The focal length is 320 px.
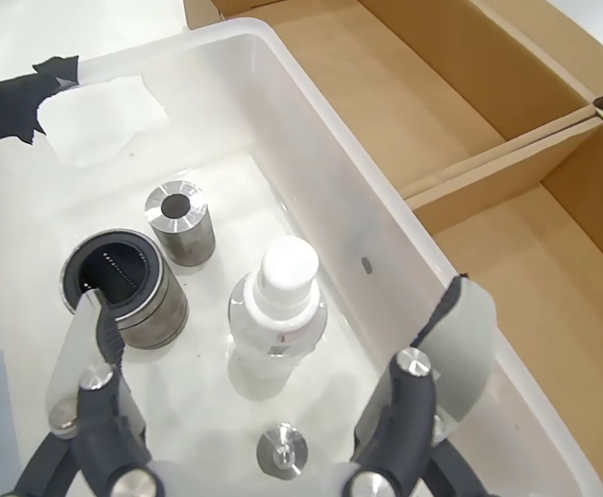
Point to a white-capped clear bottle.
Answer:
(280, 329)

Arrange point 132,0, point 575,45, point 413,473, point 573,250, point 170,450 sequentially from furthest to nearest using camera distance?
point 575,45
point 132,0
point 573,250
point 170,450
point 413,473

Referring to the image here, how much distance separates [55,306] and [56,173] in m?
0.091

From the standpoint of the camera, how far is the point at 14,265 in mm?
197

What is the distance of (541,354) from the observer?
22.7 centimetres

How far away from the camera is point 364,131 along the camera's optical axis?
0.987 ft

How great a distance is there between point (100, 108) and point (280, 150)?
11.6 centimetres

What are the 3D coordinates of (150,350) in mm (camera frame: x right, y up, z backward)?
(-100, -66, -195)

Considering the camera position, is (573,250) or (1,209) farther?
(573,250)

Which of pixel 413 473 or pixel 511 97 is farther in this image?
pixel 511 97

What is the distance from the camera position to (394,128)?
0.307 metres

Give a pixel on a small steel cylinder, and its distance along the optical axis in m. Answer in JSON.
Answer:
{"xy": [181, 223], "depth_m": 0.187}

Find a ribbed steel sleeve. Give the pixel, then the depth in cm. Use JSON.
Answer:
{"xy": [153, 311], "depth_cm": 14.9}

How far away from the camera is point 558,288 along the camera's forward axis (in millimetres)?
252

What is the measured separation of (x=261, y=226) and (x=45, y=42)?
33.7cm

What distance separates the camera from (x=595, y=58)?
0.400 m

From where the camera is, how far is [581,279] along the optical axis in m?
0.258

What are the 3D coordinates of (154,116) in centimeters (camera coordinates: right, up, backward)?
(-9.8, 8.8, -20.9)

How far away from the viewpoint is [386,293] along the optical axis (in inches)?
6.86

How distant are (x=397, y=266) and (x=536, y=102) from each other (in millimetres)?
235
